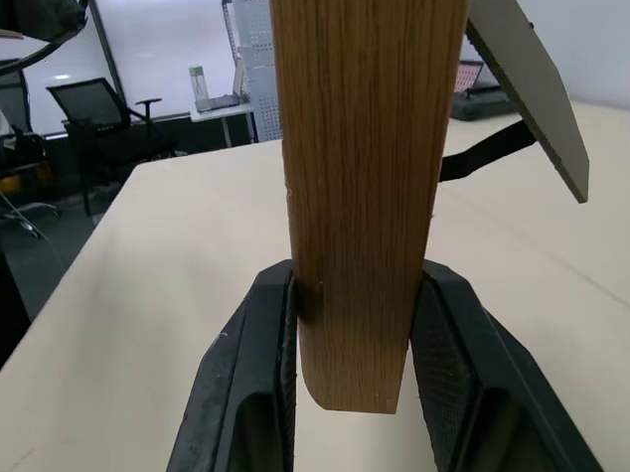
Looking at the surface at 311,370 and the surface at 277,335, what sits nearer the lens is the surface at 277,335.
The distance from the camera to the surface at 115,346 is 26.2 cm.
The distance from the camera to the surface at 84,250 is 41.2 cm.
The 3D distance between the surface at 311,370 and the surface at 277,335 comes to 4.1 cm.
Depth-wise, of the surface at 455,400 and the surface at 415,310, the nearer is the surface at 455,400.
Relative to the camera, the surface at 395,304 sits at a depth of 8.5 cm.
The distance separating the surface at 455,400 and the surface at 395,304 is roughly 2.4 cm.
